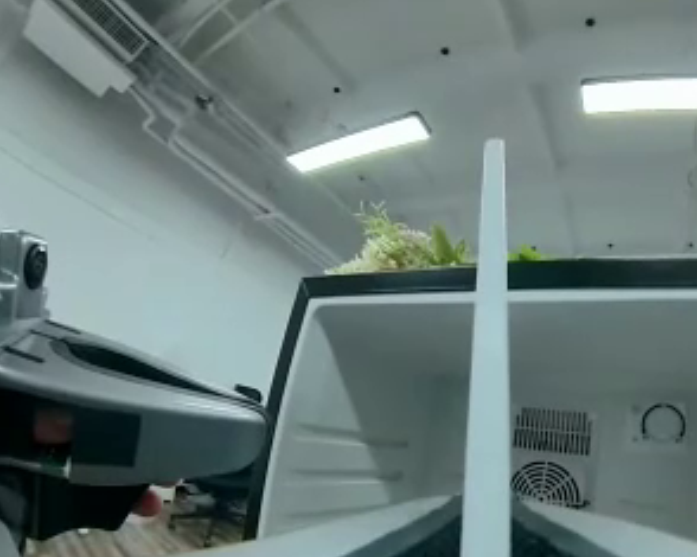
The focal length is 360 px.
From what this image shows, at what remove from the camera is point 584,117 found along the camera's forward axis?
7.913 ft

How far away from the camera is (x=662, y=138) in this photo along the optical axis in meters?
2.156

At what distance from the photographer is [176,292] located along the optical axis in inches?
140.13

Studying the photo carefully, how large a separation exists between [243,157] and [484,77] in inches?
95.36

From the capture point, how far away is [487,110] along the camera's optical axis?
279.9 centimetres

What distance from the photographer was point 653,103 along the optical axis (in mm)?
1297

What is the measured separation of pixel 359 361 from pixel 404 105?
3228 mm

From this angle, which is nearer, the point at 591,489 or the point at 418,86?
the point at 591,489

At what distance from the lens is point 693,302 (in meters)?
0.132

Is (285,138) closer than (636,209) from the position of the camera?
No

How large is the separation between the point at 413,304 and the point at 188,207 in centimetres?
387.9

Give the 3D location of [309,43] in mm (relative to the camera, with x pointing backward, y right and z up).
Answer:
(-2799, -418, 1875)

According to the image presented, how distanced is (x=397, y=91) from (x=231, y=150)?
170.0 cm

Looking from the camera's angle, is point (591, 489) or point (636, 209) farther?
point (636, 209)

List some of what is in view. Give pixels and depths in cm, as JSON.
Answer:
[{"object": "shelf", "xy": [489, 418], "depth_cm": 9.2}]

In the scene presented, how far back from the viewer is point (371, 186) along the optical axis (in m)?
4.408

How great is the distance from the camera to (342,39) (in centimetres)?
267.2

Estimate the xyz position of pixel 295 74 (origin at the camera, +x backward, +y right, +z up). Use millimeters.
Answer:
(-3154, -554, 1787)
